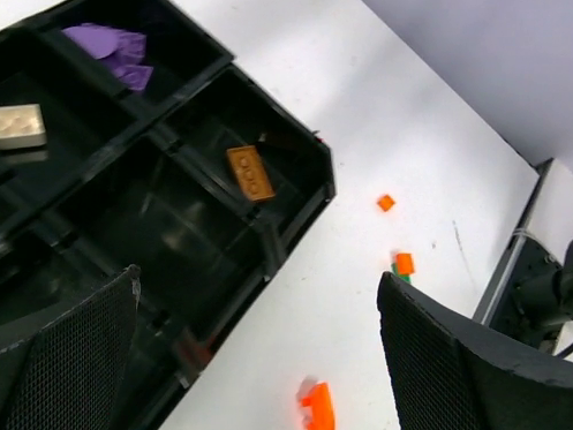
Seen from the camera, the spot at pixel (310, 402) lies at a depth of 16.8 inches.
Of the two, the spot at pixel (330, 20) and the spot at pixel (317, 145), the farther is the spot at pixel (330, 20).
From the viewpoint of this photo, the spot at pixel (85, 333) is 4.2 inches away.
